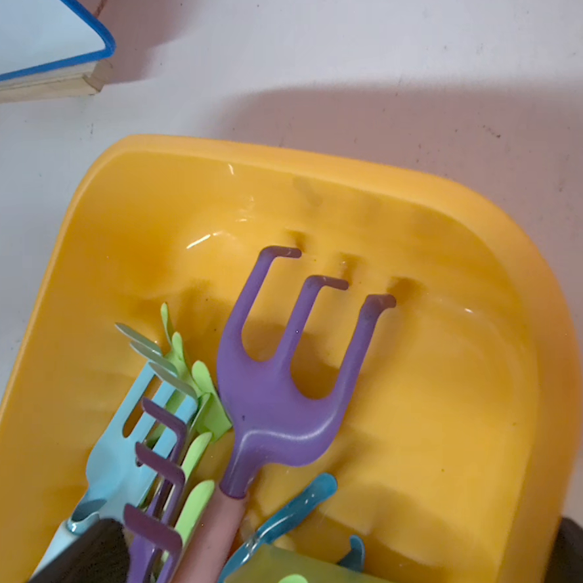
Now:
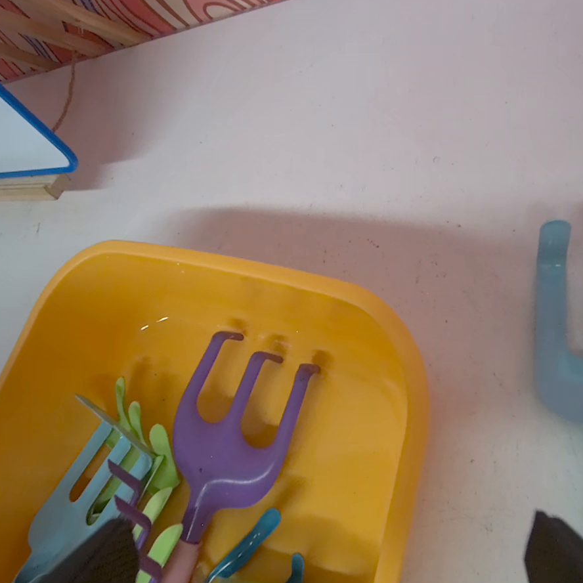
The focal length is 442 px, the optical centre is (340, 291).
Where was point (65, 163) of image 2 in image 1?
[102, 46]
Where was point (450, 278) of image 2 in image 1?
out of view
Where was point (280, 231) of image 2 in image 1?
[355, 118]
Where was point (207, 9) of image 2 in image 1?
out of view
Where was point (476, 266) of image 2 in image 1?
out of view
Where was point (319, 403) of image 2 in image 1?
[404, 355]
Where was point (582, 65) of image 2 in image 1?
out of view
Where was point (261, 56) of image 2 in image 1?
out of view
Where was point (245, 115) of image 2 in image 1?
out of view
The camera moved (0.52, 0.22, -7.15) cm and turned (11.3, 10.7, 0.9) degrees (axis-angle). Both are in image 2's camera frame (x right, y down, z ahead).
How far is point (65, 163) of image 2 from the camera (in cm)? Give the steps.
Match in image 1: (102, 46)
Lens distortion: small, but non-square pixels can throw off triangulation
Estimated depth ≈ 35.2 cm
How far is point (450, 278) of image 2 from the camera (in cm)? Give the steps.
Match in image 1: out of view, so can't triangulate
Estimated depth ≈ 25.2 cm
